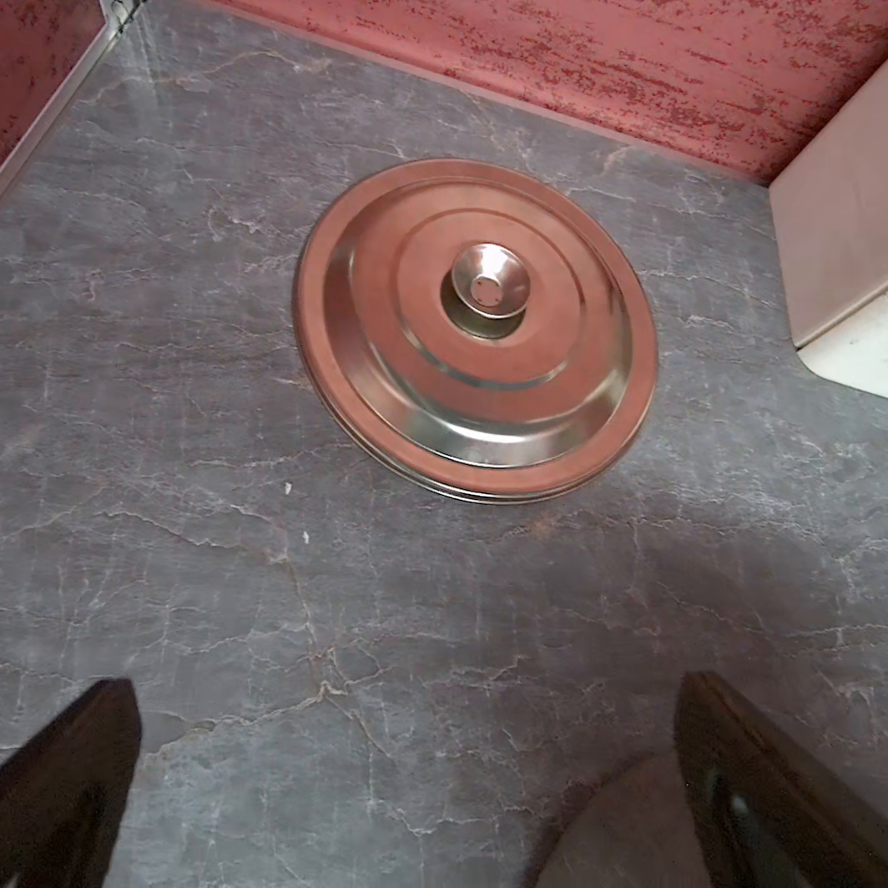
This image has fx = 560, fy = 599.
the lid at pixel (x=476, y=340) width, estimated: 25.9 centimeters
